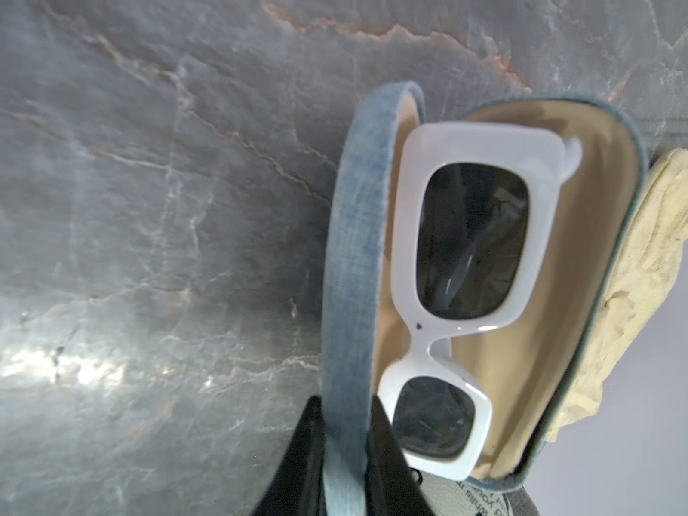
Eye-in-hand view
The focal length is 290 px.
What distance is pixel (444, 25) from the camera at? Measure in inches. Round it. 4 in
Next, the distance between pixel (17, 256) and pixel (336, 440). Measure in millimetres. 92 mm
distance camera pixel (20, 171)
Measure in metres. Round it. 0.07 m
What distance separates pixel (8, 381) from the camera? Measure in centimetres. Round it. 8 cm
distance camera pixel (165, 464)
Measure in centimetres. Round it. 11 cm
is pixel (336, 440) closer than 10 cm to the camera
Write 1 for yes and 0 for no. 1
